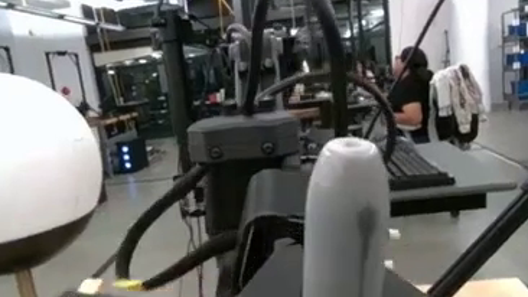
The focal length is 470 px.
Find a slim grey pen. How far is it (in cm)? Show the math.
Location: (342, 242)
Edge pixels: (303, 281), (382, 285)
Apparent span = √((382 - 303)² + (285 - 281)²) = 79 px
Actual span ≈ 1.2 cm
Distance from the camera = focal length × actual span / apparent span = 470 × 1.2 / 79 = 7.1 cm
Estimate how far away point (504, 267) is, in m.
2.564
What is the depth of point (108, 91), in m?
5.343
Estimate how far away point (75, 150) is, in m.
0.468
